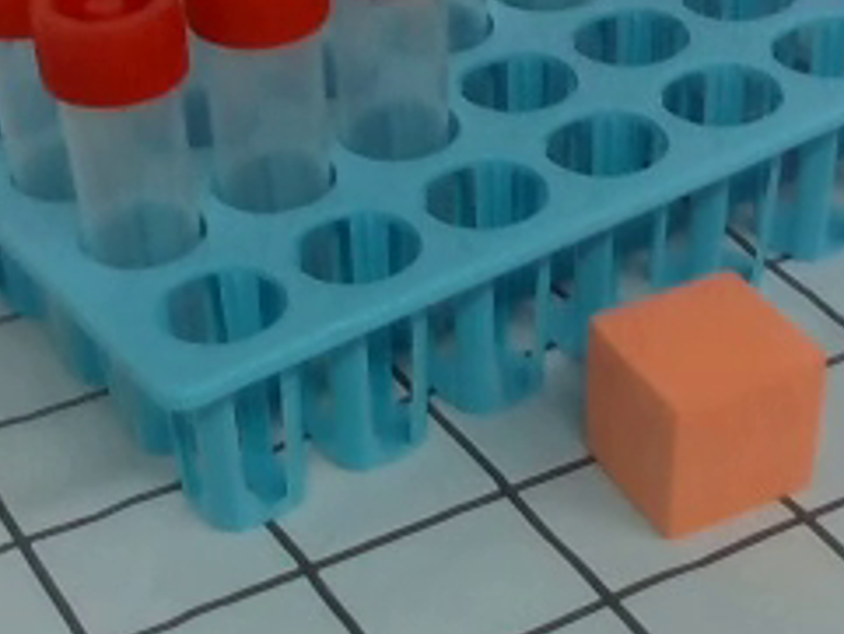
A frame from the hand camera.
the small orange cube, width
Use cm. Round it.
5 centimeters.
